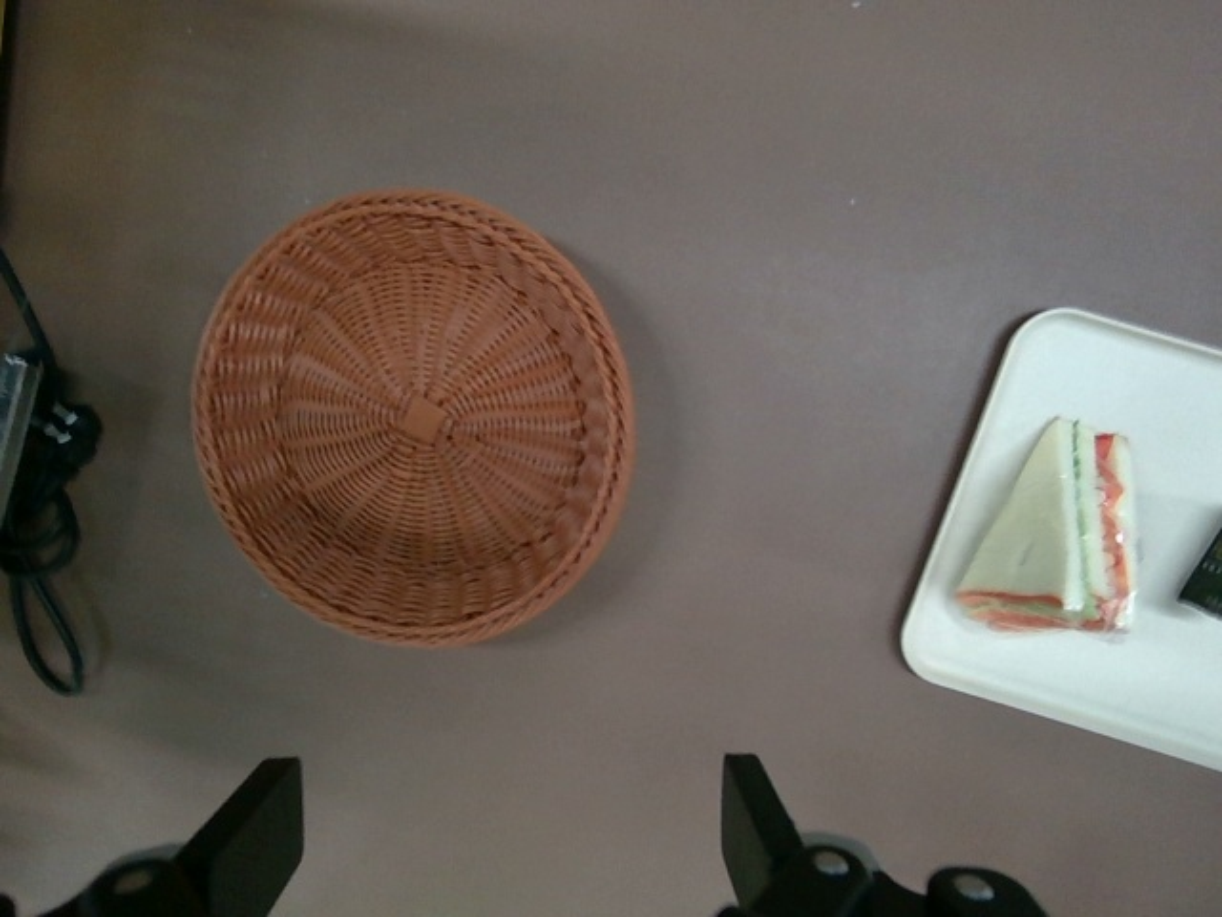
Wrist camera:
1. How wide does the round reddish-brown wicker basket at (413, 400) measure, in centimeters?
My estimate is 28.6 centimeters.
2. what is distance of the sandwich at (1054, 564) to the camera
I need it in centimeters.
That's 42.5 centimeters.
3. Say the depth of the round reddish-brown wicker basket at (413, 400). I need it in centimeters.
Close to 51.2 centimeters.
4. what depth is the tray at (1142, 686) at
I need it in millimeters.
Somewhere near 508 millimeters.
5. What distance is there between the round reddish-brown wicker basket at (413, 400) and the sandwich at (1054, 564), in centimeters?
Roughly 41.6 centimeters in a straight line.
